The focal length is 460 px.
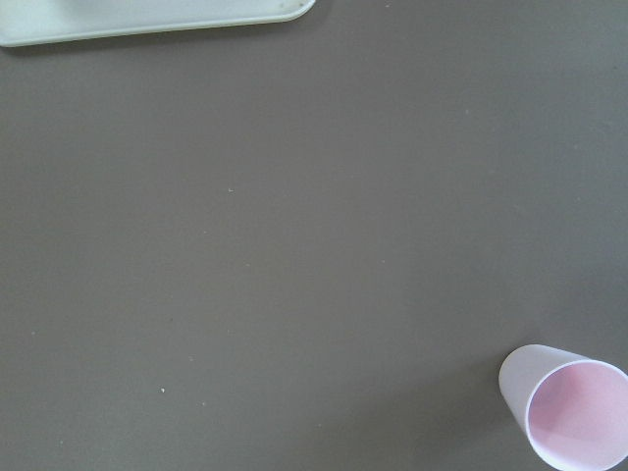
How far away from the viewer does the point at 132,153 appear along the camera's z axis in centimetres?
39.7

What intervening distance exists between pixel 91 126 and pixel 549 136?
39.1 cm

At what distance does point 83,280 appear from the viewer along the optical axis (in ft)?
1.309

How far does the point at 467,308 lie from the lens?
38.3 centimetres

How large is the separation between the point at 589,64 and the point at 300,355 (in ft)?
1.127

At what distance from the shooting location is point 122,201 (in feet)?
1.303

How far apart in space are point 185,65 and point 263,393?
0.291 meters

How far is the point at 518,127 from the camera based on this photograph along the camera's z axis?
381 millimetres

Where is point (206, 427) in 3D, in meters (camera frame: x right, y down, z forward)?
(-0.093, 0.163, 0.394)

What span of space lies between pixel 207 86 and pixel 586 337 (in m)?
0.384

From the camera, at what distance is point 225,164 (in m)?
0.393

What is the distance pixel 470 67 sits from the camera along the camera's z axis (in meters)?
0.383

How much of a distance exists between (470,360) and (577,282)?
11.0cm

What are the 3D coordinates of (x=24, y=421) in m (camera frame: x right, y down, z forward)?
(-0.257, 0.162, 0.402)

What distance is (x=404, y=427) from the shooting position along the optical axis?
1.266 feet

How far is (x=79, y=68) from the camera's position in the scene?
39.9 centimetres

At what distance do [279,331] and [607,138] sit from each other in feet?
1.045

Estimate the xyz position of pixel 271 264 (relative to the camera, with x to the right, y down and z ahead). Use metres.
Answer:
(-0.037, 0.023, 0.391)
